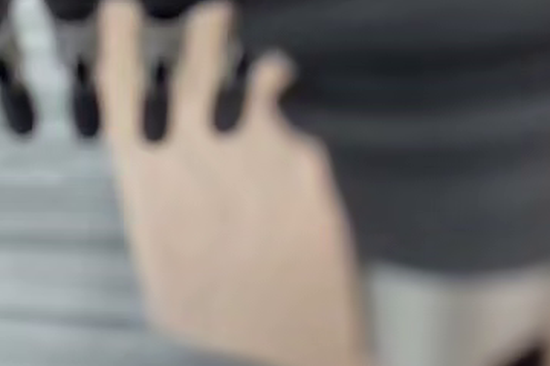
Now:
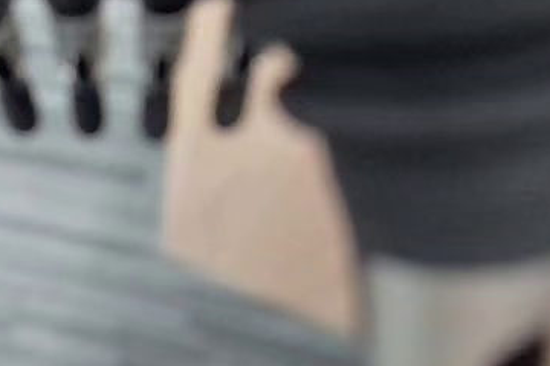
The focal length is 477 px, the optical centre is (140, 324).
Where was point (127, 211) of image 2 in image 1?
[114, 284]
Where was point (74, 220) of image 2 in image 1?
[61, 302]
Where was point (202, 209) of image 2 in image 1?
[186, 297]
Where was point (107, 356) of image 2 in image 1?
out of view
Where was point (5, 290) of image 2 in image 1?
out of view
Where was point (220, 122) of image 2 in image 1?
on the gripper
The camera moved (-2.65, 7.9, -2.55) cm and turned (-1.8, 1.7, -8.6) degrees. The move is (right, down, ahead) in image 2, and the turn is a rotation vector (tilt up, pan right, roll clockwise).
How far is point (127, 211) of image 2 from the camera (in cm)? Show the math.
In image 1: (114, 284)
Lens distortion: small
Without the rotation = (114, 284) rotated by (1.8, -1.7, 8.6) degrees = (107, 264)
Parallax in y = 264 − 211 = 53 px
Pixels from centre = 264 − 324 = -60 px
Depth = (focal length × move down − pixels from centre × move ahead) / parallax = (477 × 7.9 − (-60) × (-2.55)) / 53 = (3768.3 − 153) / 53 = 3615.3 / 53 = 68.2 cm
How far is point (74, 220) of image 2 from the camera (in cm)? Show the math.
In image 1: (61, 302)
Lens distortion: small
Without the rotation = (61, 302) rotated by (1.8, -1.7, 8.6) degrees = (52, 274)
Parallax in y = 274 − 220 = 54 px
Pixels from centre = 274 − 324 = -50 px
Depth = (focal length × move down − pixels from centre × move ahead) / parallax = (477 × 7.9 − (-50) × (-2.55)) / 54 = (3768.3 − 127.5) / 54 = 3640.8 / 54 = 67.4 cm
